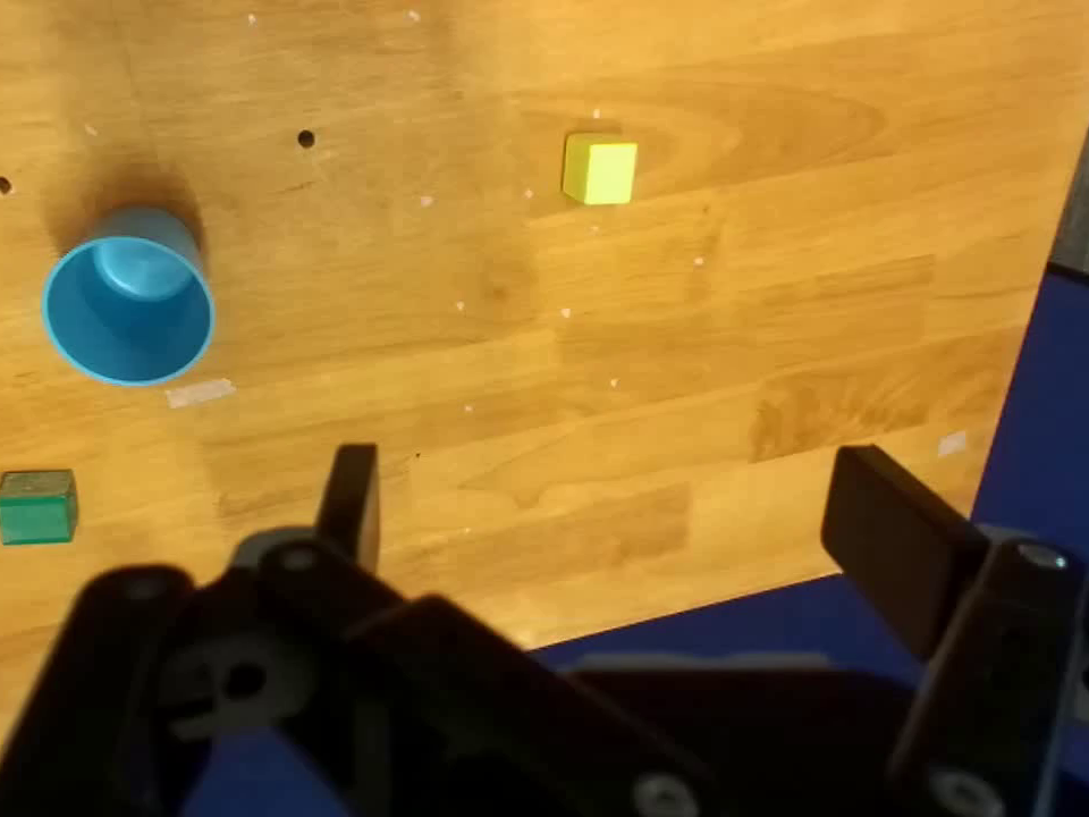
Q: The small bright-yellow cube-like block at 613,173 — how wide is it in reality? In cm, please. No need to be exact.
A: That'd be about 4 centimeters.
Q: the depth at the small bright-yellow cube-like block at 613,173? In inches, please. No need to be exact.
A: 19 inches.
